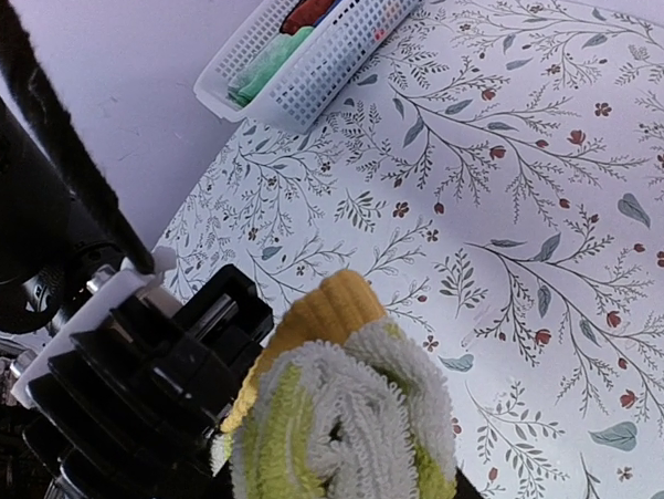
1. From this vantage point, how far off is the spot at pixel 203,188?
A. 60.7 cm B. 42.9 cm
A
2. In this picture, how far from the camera is the spot at pixel 460,101?
A. 35.1 cm B. 293.5 cm C. 144.6 cm D. 71.3 cm
A
3. depth of the spot at pixel 317,143
A. 99.8 cm B. 46.4 cm
B
4. Range to the spot at pixel 611,204?
A. 12.6 cm B. 7.0 cm C. 41.3 cm D. 22.8 cm
D
5. Need depth of the spot at pixel 137,84 from the camera.
A. 38.9 cm B. 54.5 cm
B
6. In this picture, how far from the camera is the spot at pixel 244,193?
A. 5.2 cm B. 52.1 cm C. 11.2 cm D. 24.2 cm
B
